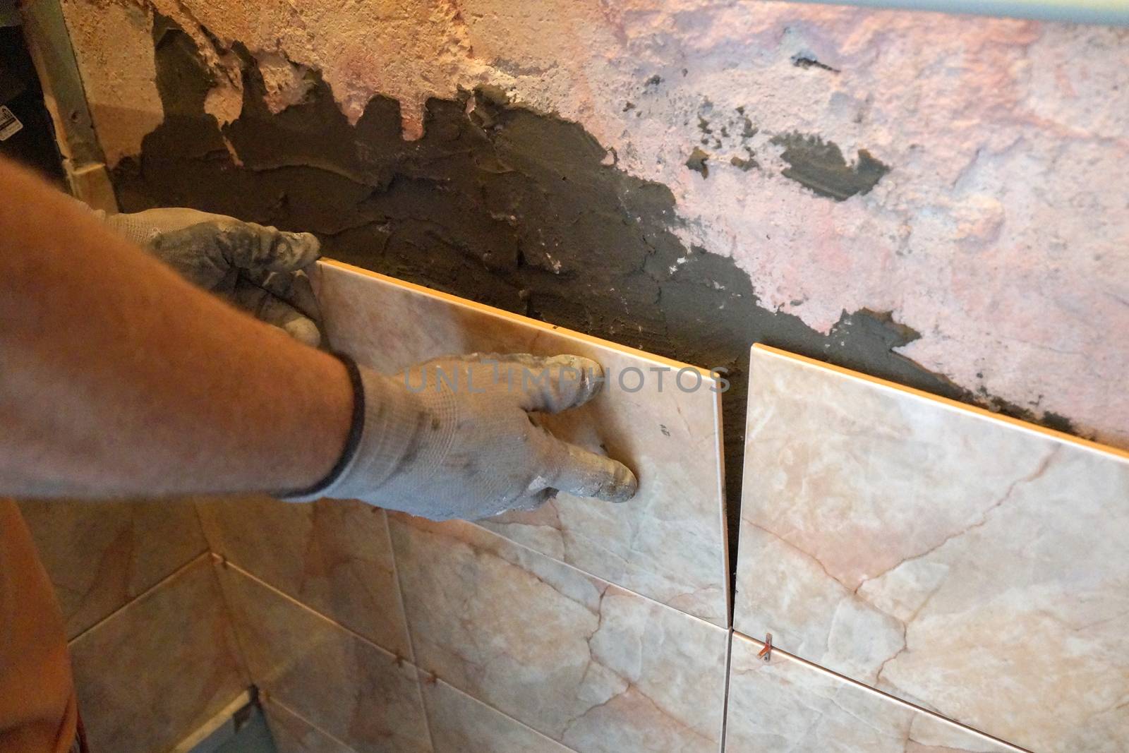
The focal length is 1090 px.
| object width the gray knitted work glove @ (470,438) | 0.095 metres |
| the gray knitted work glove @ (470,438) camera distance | 0.634 metres |
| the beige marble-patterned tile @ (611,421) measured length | 0.342 metres |
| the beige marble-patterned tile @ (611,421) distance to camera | 0.720 metres |
